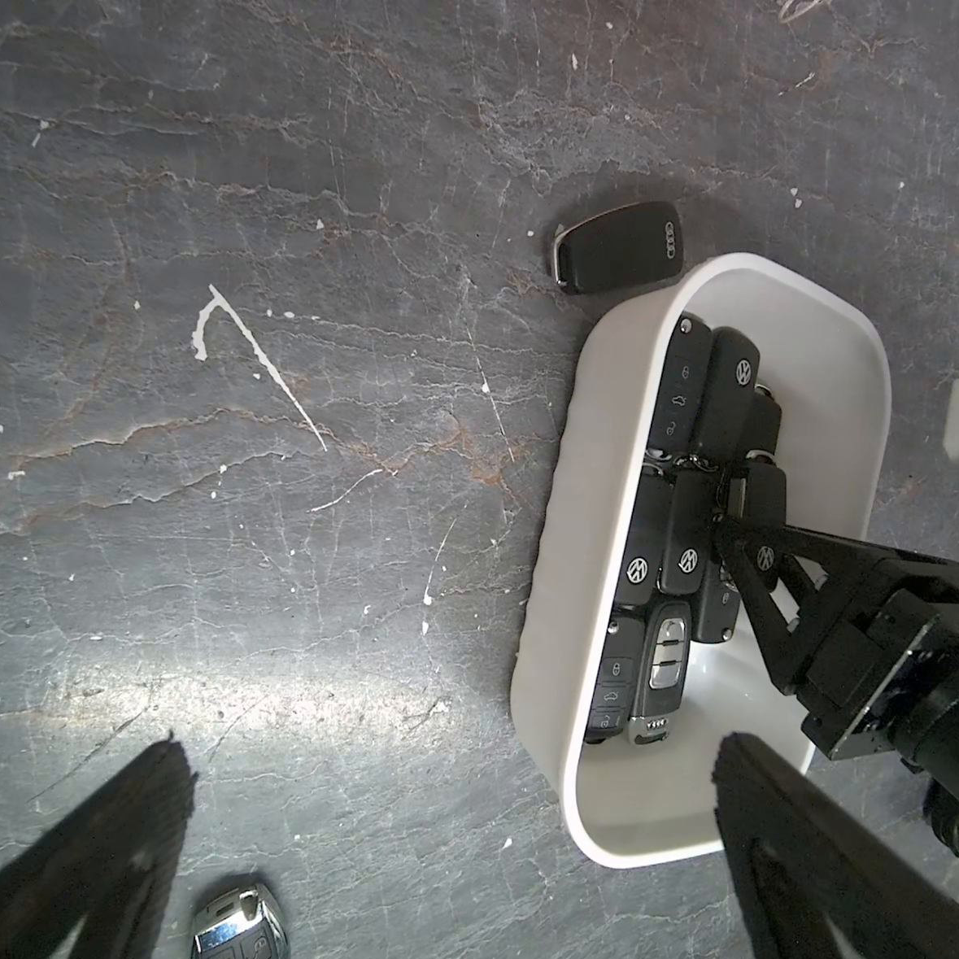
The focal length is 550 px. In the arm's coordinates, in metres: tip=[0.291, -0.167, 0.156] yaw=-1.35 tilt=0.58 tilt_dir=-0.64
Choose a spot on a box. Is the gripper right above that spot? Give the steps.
Box: pixel (569, 472)
Where the gripper would land: (295, 566)
Gap right in the image ≈ 0.118 m
Gap up in the image ≈ 0.033 m
Image right, in the arm's axes = (cos(yaw), sin(yaw)) = (cos(-1.35), sin(-1.35)) = (0.219, -0.976)
Image up, in the arm's axes = (-sin(yaw), cos(yaw)) = (0.976, 0.219)
Move = gap right × image right + gap up × image up = 0.118 × (0.219, -0.976) + 0.033 × (0.976, 0.219) = (0.058, -0.108) m
New position = tip + move = (0.291, -0.167) + (0.058, -0.108) = (0.349, -0.275) m
Distance to move = √(0.058² + (-0.108)²) = 0.123 m
Lined up (within 0.02 m)? 0.123 ≥ 0.02, so no
